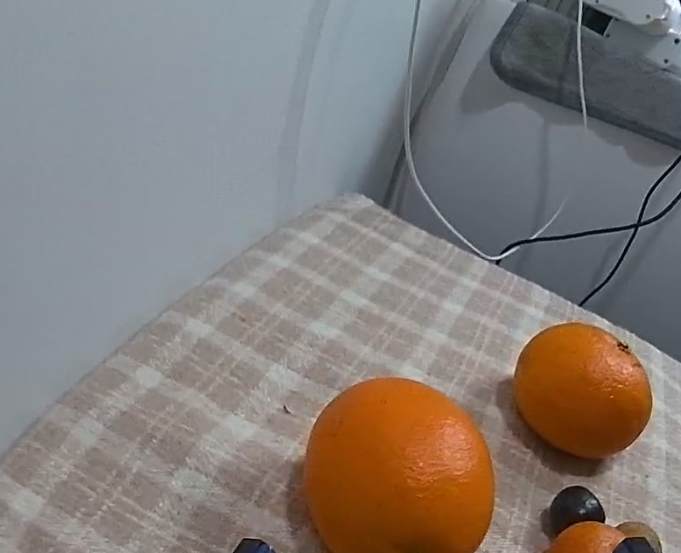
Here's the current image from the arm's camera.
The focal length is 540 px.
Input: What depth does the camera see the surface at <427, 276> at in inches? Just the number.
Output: 14.0
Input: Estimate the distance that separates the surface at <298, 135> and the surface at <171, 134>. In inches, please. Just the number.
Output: 5.0
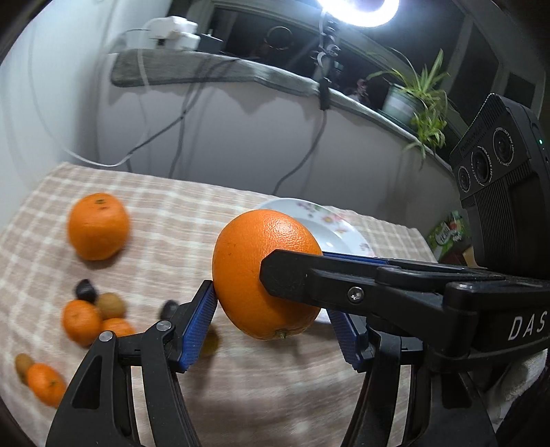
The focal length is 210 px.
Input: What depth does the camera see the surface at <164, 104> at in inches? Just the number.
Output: 13.4
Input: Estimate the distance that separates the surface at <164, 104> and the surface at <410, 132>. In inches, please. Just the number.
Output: 24.1
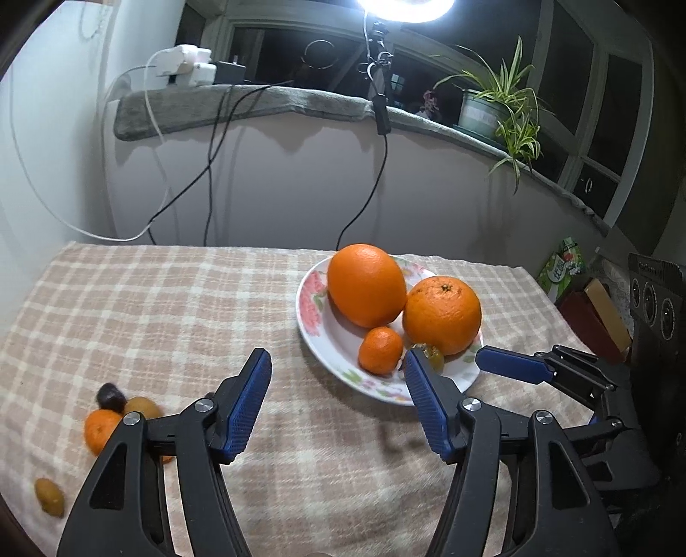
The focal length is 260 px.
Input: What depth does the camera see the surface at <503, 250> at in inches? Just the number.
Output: 24.5
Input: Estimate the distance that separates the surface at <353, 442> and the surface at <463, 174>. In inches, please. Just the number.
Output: 20.0
